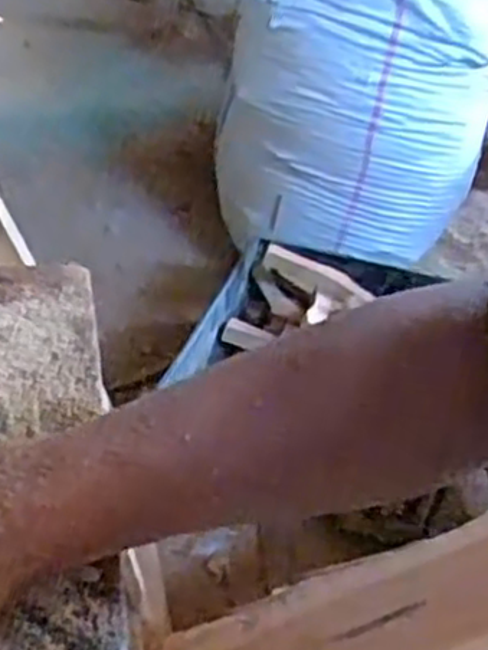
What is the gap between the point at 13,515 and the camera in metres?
0.349

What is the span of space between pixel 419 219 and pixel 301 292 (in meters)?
0.250

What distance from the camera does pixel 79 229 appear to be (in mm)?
1721

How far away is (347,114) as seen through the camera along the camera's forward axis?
56.20 inches

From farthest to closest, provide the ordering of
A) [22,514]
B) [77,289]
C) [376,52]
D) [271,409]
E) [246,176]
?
[246,176], [376,52], [77,289], [271,409], [22,514]

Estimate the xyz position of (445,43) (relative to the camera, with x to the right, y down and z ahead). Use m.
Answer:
(0.285, -0.398, 1.343)

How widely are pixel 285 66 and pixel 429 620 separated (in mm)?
813

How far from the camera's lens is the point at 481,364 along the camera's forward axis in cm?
39.6

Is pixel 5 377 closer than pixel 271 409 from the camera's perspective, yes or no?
No

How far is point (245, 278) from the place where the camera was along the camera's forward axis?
1472 mm

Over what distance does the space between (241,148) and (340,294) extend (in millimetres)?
276

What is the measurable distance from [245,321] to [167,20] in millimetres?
860

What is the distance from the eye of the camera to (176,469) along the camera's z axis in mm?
375

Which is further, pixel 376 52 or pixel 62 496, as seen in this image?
pixel 376 52

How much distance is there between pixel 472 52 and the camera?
1365 mm

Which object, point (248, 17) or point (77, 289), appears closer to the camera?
point (77, 289)

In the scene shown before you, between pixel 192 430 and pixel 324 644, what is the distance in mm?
733

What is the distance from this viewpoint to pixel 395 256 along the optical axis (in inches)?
63.23

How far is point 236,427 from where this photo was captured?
386mm

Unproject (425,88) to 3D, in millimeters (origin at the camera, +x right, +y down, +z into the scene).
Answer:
(266, -347, 1397)

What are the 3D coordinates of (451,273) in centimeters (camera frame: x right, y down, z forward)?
(37.8, -9.4, 174.5)

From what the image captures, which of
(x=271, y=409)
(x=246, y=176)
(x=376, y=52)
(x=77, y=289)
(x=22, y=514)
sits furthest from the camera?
(x=246, y=176)

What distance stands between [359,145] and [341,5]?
0.224 m
